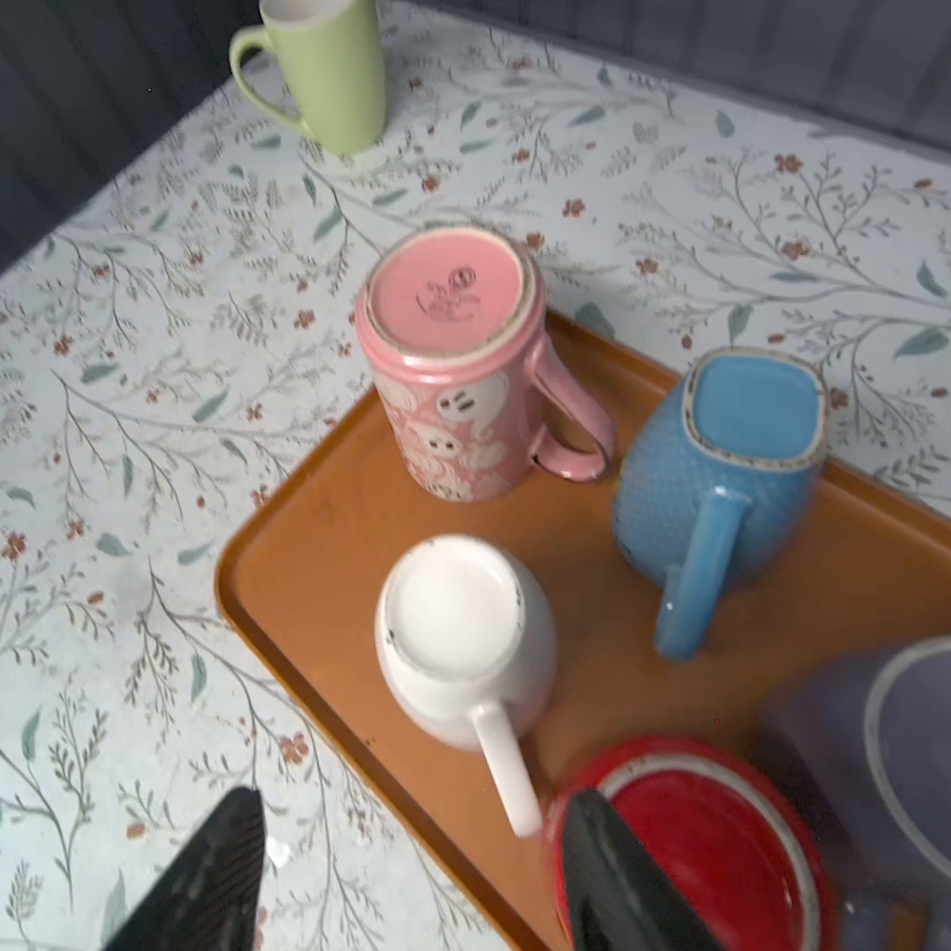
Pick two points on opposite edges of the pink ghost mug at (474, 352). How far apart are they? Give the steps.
Real size ≈ 13.2 cm
Opposite edges: (426, 229), (523, 478)
Size in pixels = sqrt((523 - 426)^2 + (478 - 229)^2) = 267 px
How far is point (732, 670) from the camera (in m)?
0.273
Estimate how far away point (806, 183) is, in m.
0.386
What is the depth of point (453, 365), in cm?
23.4
